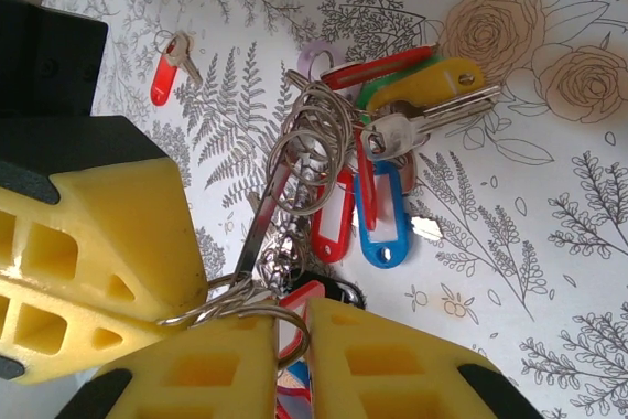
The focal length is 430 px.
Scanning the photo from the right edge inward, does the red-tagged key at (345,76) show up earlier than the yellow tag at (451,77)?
No
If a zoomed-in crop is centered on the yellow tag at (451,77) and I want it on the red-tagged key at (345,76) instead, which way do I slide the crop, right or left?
Left
